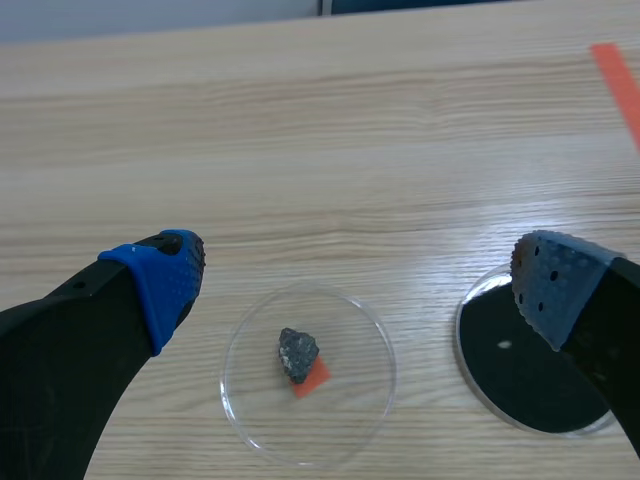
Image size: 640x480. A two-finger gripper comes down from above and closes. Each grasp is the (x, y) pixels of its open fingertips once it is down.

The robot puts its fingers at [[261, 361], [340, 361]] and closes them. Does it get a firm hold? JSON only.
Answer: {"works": true}

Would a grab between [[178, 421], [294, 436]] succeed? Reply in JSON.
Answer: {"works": false, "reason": "misses"}

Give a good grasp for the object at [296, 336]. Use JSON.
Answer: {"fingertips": [[262, 358], [339, 359]]}

